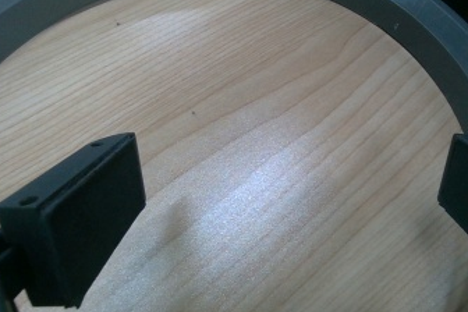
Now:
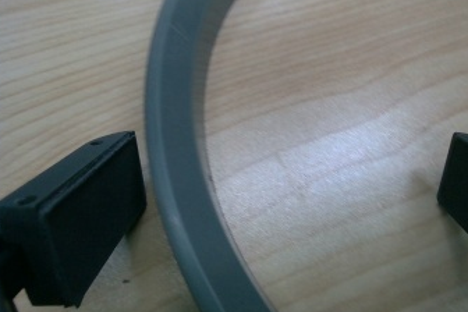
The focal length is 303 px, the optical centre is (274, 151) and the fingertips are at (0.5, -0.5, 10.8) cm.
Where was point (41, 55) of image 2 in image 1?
out of view
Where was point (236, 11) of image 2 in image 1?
out of view
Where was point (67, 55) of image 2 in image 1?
out of view
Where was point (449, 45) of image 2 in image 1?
[157, 121]
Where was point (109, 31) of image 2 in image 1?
out of view
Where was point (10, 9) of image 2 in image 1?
out of view
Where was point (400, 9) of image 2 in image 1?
[113, 97]
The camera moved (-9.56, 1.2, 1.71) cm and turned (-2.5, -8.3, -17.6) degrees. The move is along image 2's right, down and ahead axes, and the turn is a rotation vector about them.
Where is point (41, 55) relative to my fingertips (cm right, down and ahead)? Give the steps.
Match in image 1: out of view, so can't triangulate
Depth by eye ≈ 11.5 cm
Right of the camera ≈ -9.0 cm
Down from the camera ≈ -3.7 cm
From the fingertips = (right, down, depth) - fingertips = (-9.0, -3.7, 11.5) - (0.5, -0.5, 10.8) = (-9.5, -3.2, 0.7) cm
Between the fingers? no
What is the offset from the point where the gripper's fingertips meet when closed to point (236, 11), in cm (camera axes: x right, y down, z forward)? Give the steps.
Match in image 1: out of view, so can't triangulate
Depth by eye ≈ 12.5 cm
Right of the camera = (x - centre x) · depth / focal length = (236 - 274) · 12.5 / 303 = -1.6 cm
Down from the camera = (y - centre y) · depth / focal length = (11 - 151) · 12.5 / 303 = -5.8 cm
From the fingertips = (right, down, depth) - fingertips = (-1.6, -5.8, 12.5) - (0.5, -0.5, 10.8) = (-2.1, -5.3, 1.7) cm
Between the fingers? no
